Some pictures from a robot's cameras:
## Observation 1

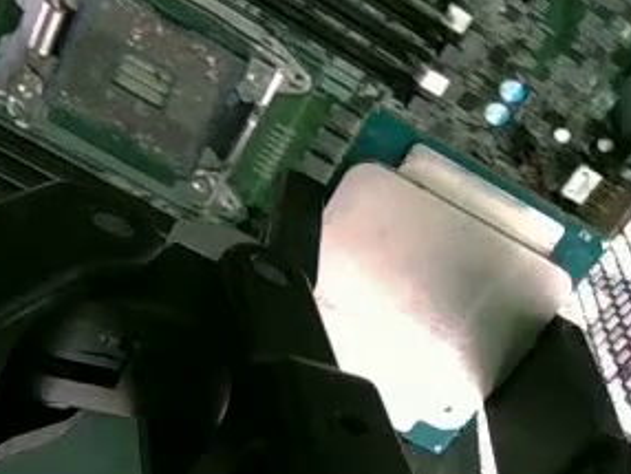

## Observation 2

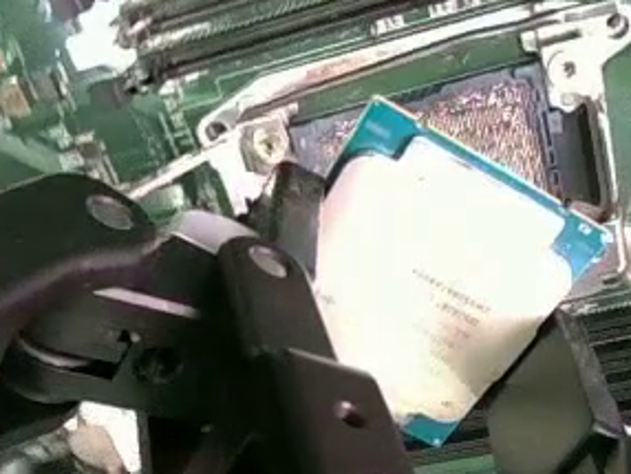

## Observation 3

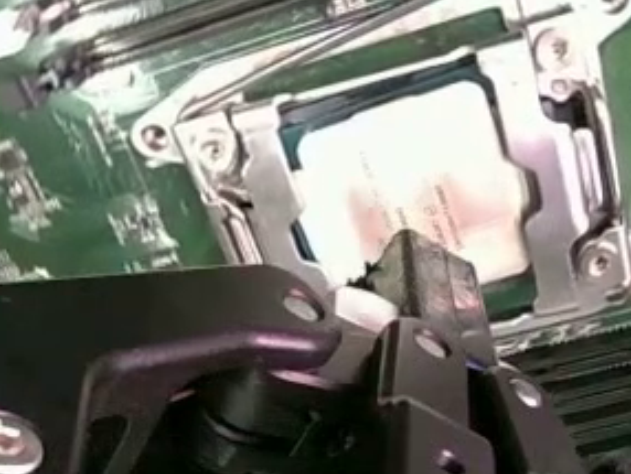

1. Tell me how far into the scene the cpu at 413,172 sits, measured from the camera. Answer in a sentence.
The z-distance from the camera to the cpu at 413,172 is 7.0 inches.
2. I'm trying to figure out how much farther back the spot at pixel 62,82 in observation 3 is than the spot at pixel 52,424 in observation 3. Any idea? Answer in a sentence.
Relative to the spot at pixel 52,424 in observation 3, the spot at pixel 62,82 in observation 3 is further back by 3.8 inches.
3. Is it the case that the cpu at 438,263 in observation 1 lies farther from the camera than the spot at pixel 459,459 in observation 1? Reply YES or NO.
NO
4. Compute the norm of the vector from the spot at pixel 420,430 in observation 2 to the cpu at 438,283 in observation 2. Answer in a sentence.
The spot at pixel 420,430 in observation 2 and the cpu at 438,283 in observation 2 are 1.3 inches apart.
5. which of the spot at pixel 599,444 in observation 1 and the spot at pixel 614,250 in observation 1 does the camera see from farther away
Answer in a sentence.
Of the spot at pixel 599,444 in observation 1 and the spot at pixel 614,250 in observation 1, the one sitting further away is the spot at pixel 614,250 in observation 1.
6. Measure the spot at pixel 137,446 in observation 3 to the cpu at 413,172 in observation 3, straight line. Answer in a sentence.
The 3D distance between the spot at pixel 137,446 in observation 3 and the cpu at 413,172 in observation 3 comes to 3.7 inches.
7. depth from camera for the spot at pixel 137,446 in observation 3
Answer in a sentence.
Looking through the camera, the spot at pixel 137,446 in observation 3 is about 4.0 inches away.
